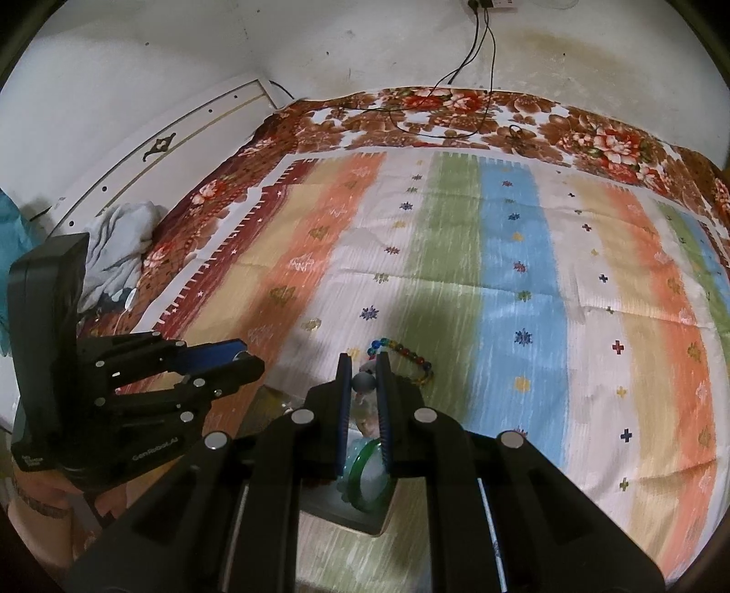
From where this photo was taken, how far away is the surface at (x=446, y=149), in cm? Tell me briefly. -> The distance from the camera to the surface at (x=446, y=149) is 59.9 centimeters.
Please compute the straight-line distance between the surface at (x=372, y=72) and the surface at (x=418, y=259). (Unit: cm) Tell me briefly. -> The surface at (x=372, y=72) and the surface at (x=418, y=259) sit about 92.4 centimeters from each other.
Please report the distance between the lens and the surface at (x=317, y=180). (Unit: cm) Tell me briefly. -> The camera sees the surface at (x=317, y=180) at a depth of 60.3 centimeters.
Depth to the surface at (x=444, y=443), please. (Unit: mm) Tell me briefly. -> The estimated depth of the surface at (x=444, y=443) from the camera is 63 millimeters.
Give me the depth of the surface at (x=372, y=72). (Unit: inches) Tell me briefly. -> Along the camera's viewing axis, the surface at (x=372, y=72) is 32.8 inches out.
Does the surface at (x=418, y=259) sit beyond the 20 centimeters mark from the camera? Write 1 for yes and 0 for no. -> 1
